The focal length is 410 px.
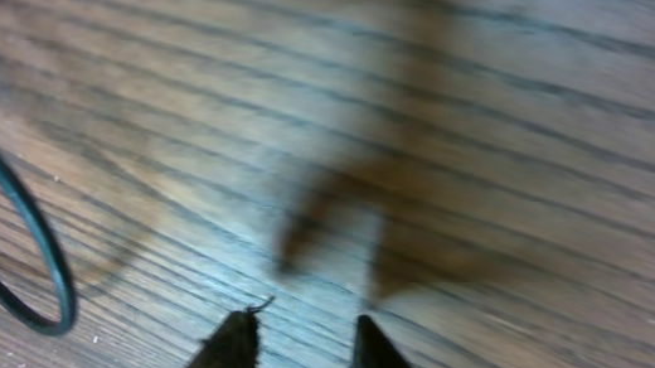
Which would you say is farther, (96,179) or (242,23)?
(96,179)

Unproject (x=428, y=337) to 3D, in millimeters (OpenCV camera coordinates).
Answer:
(26, 40, 107)

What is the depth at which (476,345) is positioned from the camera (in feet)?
0.345

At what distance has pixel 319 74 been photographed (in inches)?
3.42

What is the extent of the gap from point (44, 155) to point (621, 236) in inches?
5.56

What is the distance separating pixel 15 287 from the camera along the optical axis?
12.7 centimetres

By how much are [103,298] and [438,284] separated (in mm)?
98

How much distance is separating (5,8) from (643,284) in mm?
159

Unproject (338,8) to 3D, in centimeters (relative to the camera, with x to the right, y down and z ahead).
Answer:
(0.2, -3.5, 8.2)

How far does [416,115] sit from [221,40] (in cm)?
4.5

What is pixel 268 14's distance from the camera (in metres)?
0.084

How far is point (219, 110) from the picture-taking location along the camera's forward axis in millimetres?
94

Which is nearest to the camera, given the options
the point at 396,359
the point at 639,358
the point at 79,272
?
the point at 396,359

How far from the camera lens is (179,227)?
0.107 metres

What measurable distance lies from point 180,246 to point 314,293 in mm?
38

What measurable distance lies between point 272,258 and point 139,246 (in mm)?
39

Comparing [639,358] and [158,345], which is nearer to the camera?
[639,358]

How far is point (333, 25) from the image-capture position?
3.27 inches

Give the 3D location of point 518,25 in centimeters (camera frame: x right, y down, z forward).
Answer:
(3.6, -3.0, 7.8)

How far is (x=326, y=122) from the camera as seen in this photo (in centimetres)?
9.0

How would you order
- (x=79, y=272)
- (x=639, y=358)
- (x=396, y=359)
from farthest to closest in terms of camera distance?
(x=79, y=272) > (x=639, y=358) > (x=396, y=359)

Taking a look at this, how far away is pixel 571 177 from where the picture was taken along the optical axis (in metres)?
0.086
